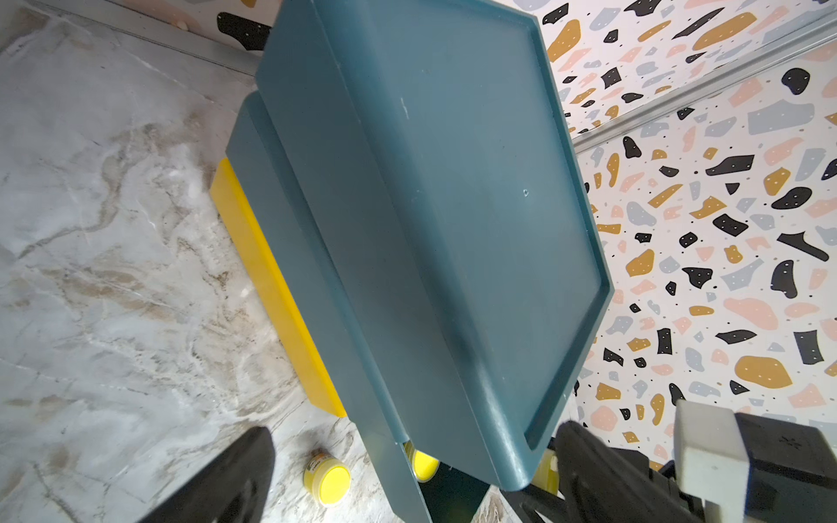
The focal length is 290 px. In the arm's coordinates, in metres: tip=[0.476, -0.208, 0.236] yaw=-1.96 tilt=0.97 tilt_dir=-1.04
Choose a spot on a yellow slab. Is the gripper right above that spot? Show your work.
Yellow slab: at (324, 398)
Spot straight below the gripper: (248, 385)
Offset right in the picture ≈ 0.045 m
Offset up in the picture ≈ -0.009 m
Picture right, in the arm's axes = (cos(yaw), sin(yaw)) = (cos(-1.96), sin(-1.96)) = (-0.379, -0.925)
Picture up, in the arm's axes = (-sin(yaw), cos(yaw)) = (0.925, -0.379)
Move = offset right × picture right + offset up × picture up = 0.045 × (-0.379, -0.925) + (-0.009) × (0.925, -0.379) = (-0.025, -0.038) m
New position = tip + move = (0.476, -0.208) + (-0.025, -0.038) = (0.451, -0.246) m
Distance to move = √((-0.025)² + (-0.038)²) = 0.045 m
Lined up (within 0.02 m)? 0.045 ≥ 0.02, so no
